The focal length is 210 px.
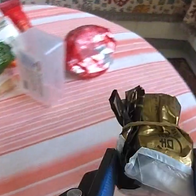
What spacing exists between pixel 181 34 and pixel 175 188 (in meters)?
1.234

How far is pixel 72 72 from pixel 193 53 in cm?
103.2

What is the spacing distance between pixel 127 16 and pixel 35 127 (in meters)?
0.899

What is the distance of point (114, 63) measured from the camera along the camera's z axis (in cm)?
35.4

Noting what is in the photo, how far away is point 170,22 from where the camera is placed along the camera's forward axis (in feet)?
3.503

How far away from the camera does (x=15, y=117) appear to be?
0.854ft

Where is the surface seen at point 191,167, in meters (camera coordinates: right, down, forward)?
(0.047, 0.036, 0.095)

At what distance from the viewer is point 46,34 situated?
0.225 metres

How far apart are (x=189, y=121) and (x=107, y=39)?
18.0cm

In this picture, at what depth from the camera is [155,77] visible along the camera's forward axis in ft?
1.112

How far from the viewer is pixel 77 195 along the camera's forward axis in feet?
0.259

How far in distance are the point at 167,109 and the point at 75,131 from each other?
147 millimetres

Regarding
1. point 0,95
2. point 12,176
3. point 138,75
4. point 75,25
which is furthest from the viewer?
point 75,25

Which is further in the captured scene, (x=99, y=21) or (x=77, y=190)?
(x=99, y=21)

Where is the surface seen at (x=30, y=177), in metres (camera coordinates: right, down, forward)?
(-0.078, 0.083, 0.209)

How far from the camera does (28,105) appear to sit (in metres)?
0.276

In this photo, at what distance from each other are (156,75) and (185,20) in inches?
31.39

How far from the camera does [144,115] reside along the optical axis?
0.425 ft

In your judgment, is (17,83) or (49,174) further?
(17,83)

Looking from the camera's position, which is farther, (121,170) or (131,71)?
(131,71)

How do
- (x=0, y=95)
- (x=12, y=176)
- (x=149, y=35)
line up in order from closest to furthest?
(x=12, y=176)
(x=0, y=95)
(x=149, y=35)

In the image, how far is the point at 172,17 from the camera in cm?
104.5

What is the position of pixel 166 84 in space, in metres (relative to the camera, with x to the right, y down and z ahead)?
(0.112, -0.023, 0.329)
